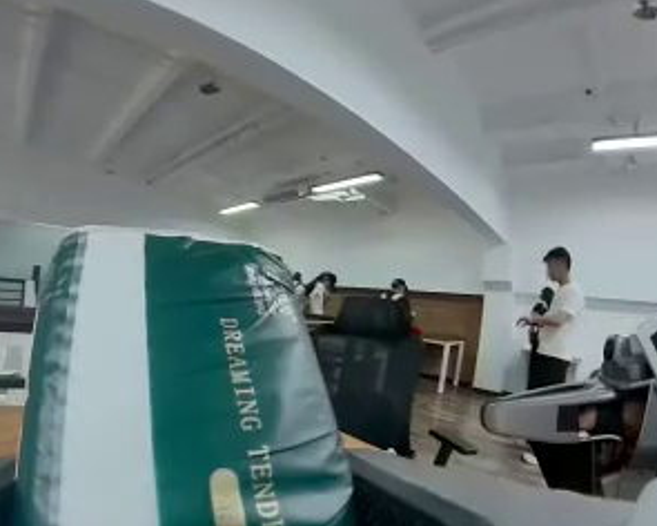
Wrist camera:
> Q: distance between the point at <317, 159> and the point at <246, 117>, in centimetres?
Approx. 147.8 cm
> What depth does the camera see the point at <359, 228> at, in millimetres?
Approx. 6403 mm
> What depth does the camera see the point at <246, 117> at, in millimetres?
Approx. 4352 mm
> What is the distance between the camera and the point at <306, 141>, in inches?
Approx. 193.7 in
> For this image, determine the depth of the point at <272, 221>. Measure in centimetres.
Approx. 692.9 cm
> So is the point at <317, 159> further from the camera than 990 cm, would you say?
No
